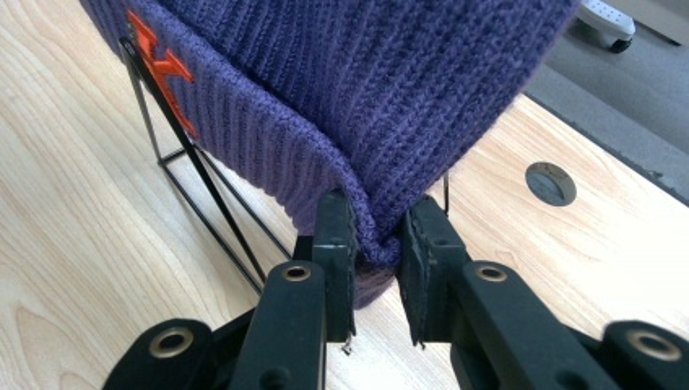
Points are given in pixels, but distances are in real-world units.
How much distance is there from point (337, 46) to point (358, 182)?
31 mm

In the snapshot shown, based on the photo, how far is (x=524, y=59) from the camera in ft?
0.20

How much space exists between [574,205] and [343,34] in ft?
1.09

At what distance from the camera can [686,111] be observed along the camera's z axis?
1306 millimetres

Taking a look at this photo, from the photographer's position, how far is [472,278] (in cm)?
6.4

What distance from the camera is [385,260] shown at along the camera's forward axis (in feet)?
0.28

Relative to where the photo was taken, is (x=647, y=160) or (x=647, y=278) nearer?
(x=647, y=278)

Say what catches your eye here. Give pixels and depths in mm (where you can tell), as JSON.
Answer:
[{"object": "emblem", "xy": [158, 65]}, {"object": "folded cuff", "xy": [268, 147], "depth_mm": 99}]

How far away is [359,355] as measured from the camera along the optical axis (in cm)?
24.1

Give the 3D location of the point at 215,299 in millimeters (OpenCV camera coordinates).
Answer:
(-91, 74, 248)

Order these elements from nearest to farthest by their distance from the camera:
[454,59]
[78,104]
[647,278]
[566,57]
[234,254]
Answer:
[454,59] → [234,254] → [647,278] → [78,104] → [566,57]

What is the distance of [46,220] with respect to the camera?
0.866ft

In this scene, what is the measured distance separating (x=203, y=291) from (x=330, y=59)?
220 mm

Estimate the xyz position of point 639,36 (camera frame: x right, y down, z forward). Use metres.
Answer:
(1.273, -0.681, 1.512)

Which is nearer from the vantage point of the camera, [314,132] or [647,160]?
[314,132]

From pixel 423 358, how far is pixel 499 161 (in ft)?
0.65

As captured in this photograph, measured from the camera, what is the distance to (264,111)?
0.09 m

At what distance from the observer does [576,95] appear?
128.8cm
